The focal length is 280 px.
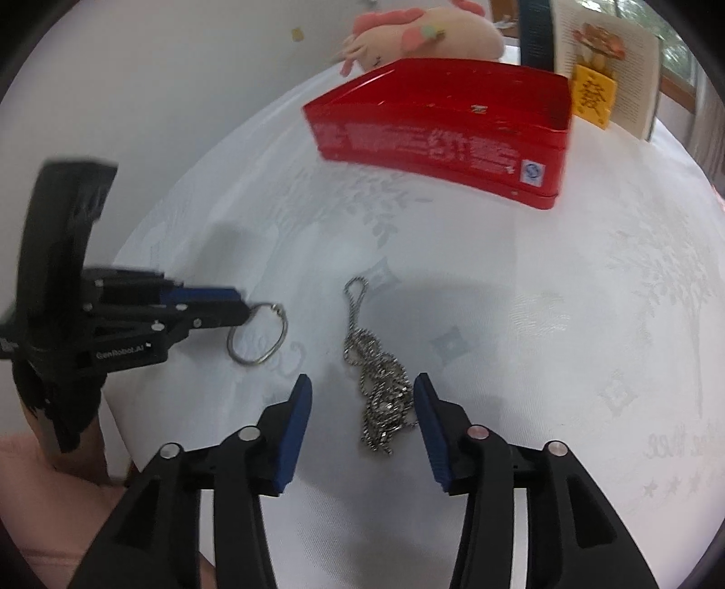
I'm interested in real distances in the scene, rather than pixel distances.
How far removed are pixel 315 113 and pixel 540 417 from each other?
0.978 ft

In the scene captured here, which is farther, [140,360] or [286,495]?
[286,495]

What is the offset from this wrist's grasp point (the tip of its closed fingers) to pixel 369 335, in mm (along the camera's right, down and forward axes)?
(3, -21, 29)

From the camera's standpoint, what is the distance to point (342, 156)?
0.839 feet

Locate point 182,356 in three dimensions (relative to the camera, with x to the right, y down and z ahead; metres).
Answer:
(-0.146, 0.039, 0.191)

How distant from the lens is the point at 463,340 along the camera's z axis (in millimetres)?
141

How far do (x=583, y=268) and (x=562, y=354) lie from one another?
65 millimetres

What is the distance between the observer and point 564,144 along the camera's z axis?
0.395 ft

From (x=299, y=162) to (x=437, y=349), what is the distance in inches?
10.55

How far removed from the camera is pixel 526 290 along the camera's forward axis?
145mm

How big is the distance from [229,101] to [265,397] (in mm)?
1005

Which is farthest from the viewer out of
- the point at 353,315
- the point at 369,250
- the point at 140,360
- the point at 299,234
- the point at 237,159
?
the point at 237,159

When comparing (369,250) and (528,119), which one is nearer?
(369,250)

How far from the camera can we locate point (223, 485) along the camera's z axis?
0.054 metres

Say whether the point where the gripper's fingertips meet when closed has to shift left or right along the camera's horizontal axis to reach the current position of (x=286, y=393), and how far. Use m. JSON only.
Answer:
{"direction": "left", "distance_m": 0.045}

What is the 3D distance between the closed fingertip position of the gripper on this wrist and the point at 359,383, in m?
0.017

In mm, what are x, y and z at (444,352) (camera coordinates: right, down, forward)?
(44, 23, 141)

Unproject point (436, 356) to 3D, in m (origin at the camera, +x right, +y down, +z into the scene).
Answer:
(0.039, 0.025, 0.141)

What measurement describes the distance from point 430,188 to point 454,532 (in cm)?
23.3

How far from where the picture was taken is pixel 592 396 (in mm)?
104

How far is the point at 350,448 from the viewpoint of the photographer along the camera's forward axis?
0.423ft

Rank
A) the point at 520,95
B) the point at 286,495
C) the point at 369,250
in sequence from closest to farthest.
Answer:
the point at 286,495
the point at 369,250
the point at 520,95

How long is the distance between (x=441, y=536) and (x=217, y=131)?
1065 millimetres

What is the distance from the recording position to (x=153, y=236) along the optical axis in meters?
0.337

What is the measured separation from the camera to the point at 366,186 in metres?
0.229

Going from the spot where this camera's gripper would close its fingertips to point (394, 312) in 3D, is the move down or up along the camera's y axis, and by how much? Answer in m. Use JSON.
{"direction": "up", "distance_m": 0.034}
